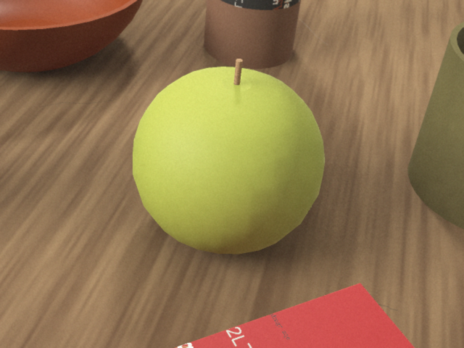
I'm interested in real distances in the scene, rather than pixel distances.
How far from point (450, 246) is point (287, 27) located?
17.8 centimetres

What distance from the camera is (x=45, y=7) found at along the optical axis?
44.3 cm

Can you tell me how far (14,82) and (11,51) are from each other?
3.9cm

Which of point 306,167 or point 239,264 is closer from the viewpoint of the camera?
point 306,167

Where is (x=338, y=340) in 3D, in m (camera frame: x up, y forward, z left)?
(-0.046, 0.181, -0.030)

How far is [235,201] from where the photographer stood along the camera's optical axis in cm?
24.0

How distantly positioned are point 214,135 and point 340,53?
23.2 cm

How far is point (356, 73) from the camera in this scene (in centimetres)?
42.4

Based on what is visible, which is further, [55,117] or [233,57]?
[233,57]

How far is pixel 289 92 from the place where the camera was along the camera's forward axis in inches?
10.33

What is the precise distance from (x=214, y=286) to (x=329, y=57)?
222mm

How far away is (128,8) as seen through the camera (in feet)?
1.199

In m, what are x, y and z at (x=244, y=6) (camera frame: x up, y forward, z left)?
(0.100, 0.391, -0.008)

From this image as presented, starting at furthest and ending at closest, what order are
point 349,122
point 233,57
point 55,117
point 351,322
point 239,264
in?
1. point 233,57
2. point 349,122
3. point 55,117
4. point 239,264
5. point 351,322

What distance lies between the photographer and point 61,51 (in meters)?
0.353

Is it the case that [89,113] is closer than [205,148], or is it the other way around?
[205,148]

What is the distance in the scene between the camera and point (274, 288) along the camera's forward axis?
0.890 feet

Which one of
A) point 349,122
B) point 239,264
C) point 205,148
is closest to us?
point 205,148

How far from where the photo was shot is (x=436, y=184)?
0.314 metres

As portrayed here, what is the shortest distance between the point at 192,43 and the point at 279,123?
20.8 centimetres

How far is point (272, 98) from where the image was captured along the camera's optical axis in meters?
0.251

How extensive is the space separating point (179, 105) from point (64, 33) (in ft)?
0.408

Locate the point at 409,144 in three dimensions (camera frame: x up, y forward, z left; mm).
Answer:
(16, 365, -99)
